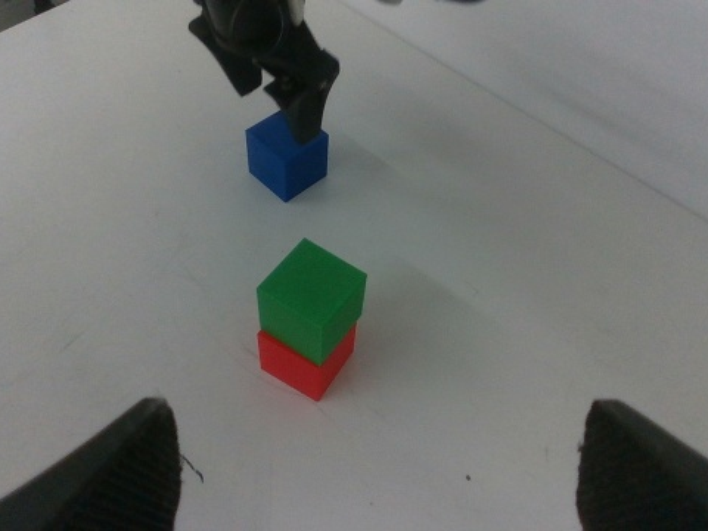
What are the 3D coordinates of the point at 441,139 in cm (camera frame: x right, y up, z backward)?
(8.5, 12.3, -65.2)

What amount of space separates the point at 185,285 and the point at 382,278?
158mm

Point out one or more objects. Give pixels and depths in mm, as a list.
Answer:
- blue cube [286,154]: 541 mm
- red cube [306,363]: 442 mm
- green cube [311,300]: 405 mm

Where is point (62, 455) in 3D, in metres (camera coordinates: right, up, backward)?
(-0.192, -0.125, -0.435)

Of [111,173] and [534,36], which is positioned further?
[534,36]

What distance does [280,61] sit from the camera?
17.41 inches

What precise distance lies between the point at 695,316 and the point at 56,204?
53.7cm

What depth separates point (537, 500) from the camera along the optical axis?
0.445 m

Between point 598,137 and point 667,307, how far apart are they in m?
0.187

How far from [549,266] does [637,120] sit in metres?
0.167

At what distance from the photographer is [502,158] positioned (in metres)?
0.643

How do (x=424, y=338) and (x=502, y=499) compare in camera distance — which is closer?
(x=502, y=499)

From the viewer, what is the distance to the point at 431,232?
57.9cm

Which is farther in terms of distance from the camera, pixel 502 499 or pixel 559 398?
pixel 559 398

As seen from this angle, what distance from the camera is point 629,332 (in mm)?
534

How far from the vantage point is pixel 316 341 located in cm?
41.2

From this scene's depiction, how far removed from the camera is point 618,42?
584 mm

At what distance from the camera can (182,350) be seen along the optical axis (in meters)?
0.489
